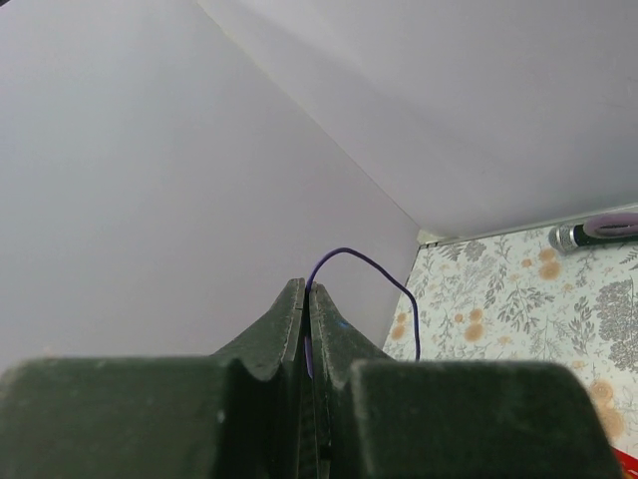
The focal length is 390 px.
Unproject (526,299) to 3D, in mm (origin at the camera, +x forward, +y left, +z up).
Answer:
(722, -402, -105)

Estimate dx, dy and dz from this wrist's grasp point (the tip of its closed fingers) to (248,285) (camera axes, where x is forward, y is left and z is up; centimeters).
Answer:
(62.4, 12.2, -6.6)

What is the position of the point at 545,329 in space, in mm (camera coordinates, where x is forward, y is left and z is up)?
(660, -400, -148)

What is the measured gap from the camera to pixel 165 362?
34mm

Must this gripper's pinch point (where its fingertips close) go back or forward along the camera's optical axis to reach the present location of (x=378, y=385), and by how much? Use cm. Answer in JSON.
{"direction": "back", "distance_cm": 11.7}

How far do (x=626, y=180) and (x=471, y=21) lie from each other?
39.7 centimetres

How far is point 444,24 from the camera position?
59.2 centimetres

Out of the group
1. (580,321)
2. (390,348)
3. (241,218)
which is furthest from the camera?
(390,348)

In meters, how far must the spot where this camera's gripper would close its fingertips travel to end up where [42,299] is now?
0.593

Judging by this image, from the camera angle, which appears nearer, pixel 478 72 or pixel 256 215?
pixel 478 72

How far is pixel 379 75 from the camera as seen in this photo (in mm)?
727

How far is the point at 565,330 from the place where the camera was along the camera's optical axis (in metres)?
0.634

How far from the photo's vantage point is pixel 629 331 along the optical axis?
0.564 metres

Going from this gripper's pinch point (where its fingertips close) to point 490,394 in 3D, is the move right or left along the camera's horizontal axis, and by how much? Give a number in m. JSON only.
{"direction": "right", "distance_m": 0.016}

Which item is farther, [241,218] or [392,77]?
[241,218]

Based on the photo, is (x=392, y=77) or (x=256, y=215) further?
(x=256, y=215)

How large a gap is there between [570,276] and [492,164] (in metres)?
0.255

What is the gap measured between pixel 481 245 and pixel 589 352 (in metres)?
0.349

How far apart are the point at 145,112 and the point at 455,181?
653 millimetres

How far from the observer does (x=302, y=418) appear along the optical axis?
4.03 inches

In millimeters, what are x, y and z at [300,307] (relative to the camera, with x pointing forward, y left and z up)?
(111, 3, -18)

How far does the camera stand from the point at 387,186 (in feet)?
3.323

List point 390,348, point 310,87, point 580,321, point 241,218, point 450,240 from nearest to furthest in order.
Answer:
1. point 580,321
2. point 241,218
3. point 310,87
4. point 390,348
5. point 450,240

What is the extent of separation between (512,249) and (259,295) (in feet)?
1.769

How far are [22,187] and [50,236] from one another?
8.4 cm

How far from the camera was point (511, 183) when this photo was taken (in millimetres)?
793

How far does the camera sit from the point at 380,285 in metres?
0.979
